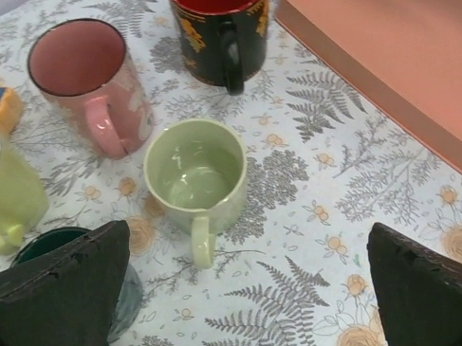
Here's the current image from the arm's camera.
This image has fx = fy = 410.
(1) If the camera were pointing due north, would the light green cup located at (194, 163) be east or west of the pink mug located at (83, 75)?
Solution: East.
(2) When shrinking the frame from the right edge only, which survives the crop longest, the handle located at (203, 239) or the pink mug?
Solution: The pink mug.
